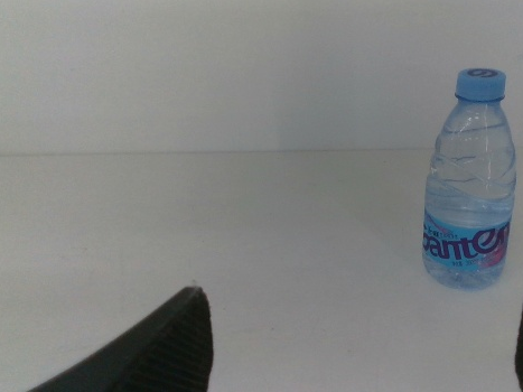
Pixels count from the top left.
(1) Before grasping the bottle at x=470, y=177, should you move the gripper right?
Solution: yes
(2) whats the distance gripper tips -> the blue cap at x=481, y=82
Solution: 26.0 centimetres
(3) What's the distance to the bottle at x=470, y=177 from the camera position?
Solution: 36.2 centimetres
